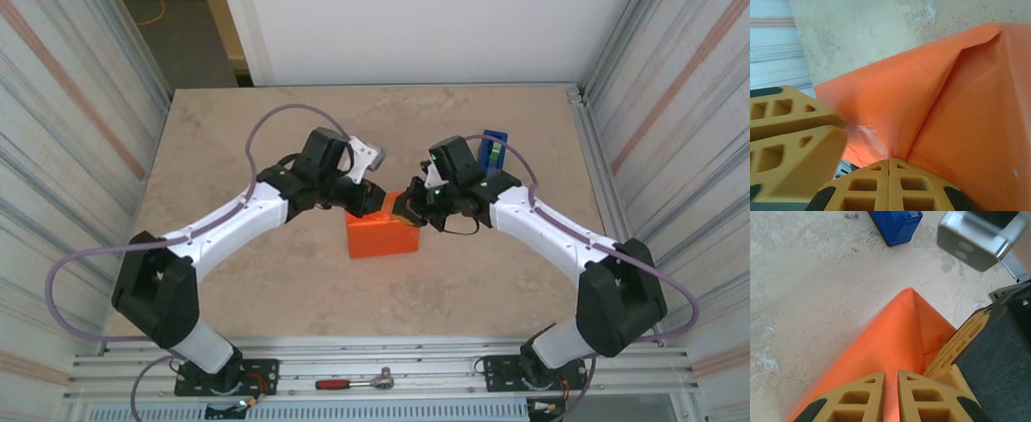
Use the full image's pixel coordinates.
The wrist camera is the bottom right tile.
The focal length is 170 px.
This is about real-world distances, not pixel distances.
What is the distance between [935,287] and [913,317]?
253 mm

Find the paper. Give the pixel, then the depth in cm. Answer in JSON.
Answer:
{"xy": [895, 338], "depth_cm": 11.4}

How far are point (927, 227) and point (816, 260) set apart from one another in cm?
27.5

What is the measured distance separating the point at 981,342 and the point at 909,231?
296 millimetres

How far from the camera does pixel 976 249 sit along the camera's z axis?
10.2 centimetres

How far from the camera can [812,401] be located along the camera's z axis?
6.2 centimetres

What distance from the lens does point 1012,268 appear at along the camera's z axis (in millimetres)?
507

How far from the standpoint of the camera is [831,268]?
0.904 ft

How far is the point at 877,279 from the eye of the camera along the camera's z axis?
12.02 inches

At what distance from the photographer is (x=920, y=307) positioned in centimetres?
13.3

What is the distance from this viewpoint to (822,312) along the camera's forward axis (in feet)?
0.82

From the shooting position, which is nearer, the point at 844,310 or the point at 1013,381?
the point at 1013,381

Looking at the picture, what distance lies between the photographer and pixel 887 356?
0.11 metres

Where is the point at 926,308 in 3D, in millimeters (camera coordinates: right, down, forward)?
(30, -6, 135)

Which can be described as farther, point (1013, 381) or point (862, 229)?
point (862, 229)

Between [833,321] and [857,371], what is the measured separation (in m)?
0.17

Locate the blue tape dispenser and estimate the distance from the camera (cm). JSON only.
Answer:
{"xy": [896, 226], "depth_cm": 30.3}

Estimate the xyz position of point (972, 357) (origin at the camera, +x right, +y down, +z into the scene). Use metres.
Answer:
(0.040, 0.020, 0.081)

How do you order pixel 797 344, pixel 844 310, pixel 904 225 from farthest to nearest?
pixel 904 225
pixel 844 310
pixel 797 344
